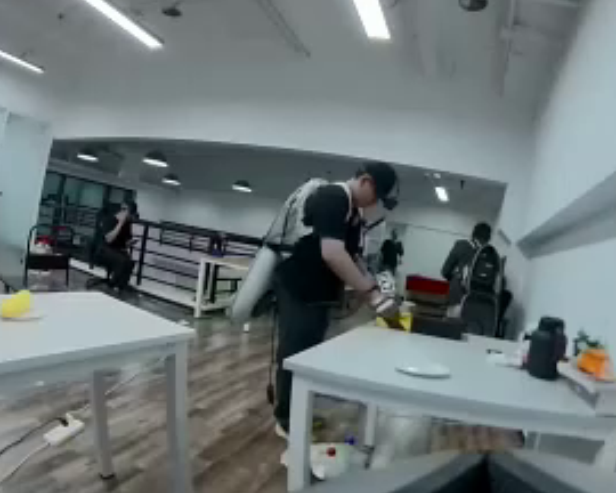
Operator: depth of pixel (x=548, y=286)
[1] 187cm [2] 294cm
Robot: 1
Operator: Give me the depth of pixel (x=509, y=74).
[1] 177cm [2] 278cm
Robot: 2
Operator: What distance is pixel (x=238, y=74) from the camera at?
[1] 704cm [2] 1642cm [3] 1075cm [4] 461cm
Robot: 4
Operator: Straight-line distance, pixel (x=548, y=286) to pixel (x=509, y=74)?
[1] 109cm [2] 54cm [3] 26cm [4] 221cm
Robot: 4
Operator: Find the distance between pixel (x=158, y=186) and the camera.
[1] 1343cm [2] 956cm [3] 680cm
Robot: 3
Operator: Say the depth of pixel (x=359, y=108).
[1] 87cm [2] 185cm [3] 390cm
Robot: 3
